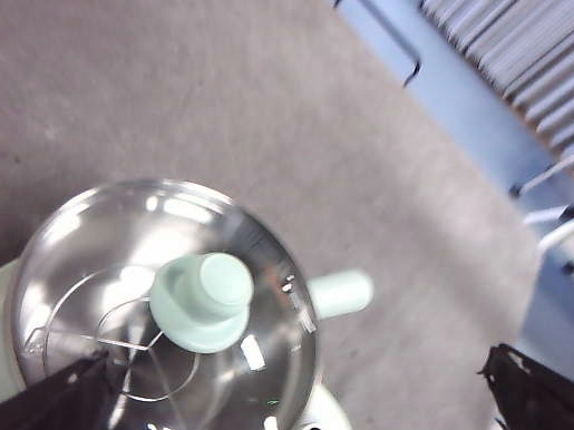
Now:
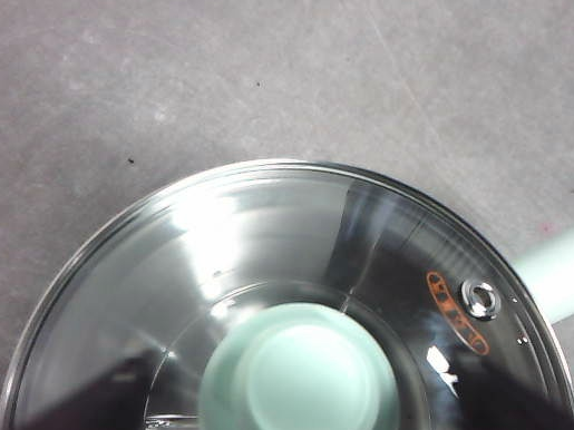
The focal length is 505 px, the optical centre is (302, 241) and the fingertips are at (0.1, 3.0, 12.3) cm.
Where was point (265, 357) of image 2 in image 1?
[209, 263]
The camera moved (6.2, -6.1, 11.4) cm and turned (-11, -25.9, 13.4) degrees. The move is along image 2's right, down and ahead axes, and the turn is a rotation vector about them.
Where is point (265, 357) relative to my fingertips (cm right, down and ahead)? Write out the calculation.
Match in image 1: (209, 263)
Lens distortion: small
With the camera's turn undone = (209, 263) rotated by (11, 25.9, -13.4) degrees = (437, 158)
Shift in y = 158 − 357 = -199 px
Pixels from centre = 158 − 241 = -83 px
Depth = (focal length × move down − pixels from centre × move ahead) / shift = (505 × (-6.1) − (-83) × 11.4) / (-199) = (-3080.5 − (-946.2)) / (-199) = -2134.3 / (-199) = 10.7 cm
Right of the camera = (x − centre x) × depth / focal length = (265 − 302) × 10.7 / 505 = -0.8 cm
Down from the camera = (y − centre y) × depth / focal length = (357 − 241) × 10.7 / 505 = 2.5 cm
From the fingertips = (right, down, depth) − fingertips = (-0.8, 2.5, 10.7) − (0.1, 3.0, 12.3) = (-0.9, -0.5, -1.6) cm
Between the fingers? maybe
